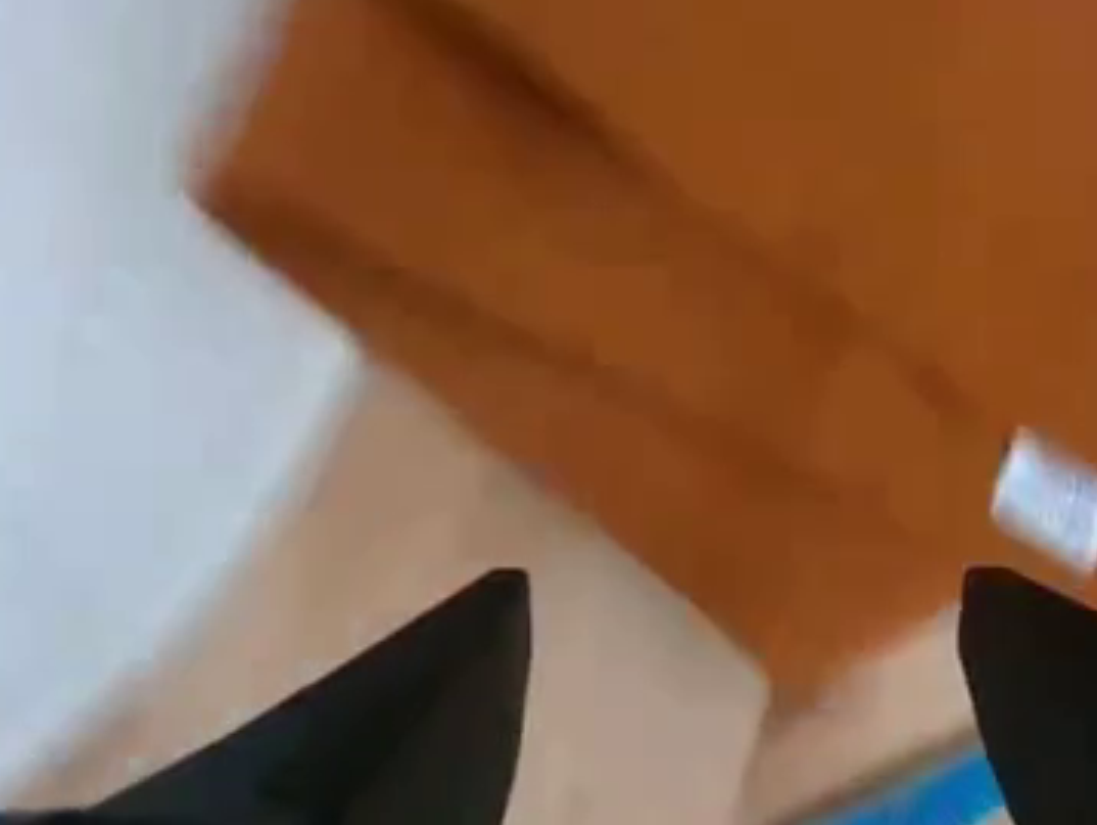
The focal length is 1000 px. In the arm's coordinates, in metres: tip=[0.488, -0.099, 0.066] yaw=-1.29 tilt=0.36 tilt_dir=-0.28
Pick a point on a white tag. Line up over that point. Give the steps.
White tag: pixel (1055, 501)
Where the gripper would land: (641, 517)
Gap right in the picture ≈ 0.077 m
Gap up in the picture ≈ 0.002 m
Picture right, in the arm's axes = (cos(yaw), sin(yaw)) = (cos(-1.29), sin(-1.29)) = (0.277, -0.961)
Picture up, in the arm's axes = (-sin(yaw), cos(yaw)) = (0.961, 0.277)
Move = gap right × picture right + gap up × picture up = 0.077 × (0.277, -0.961) + 0.002 × (0.961, 0.277) = (0.023, -0.073) m
Goal = tip + move = (0.488, -0.099) + (0.023, -0.073) = (0.511, -0.172) m
Distance to move = √(0.023² + (-0.073)²) = 0.077 m
Lined up already (within 0.02 m)? 0.077 ≥ 0.02, so no
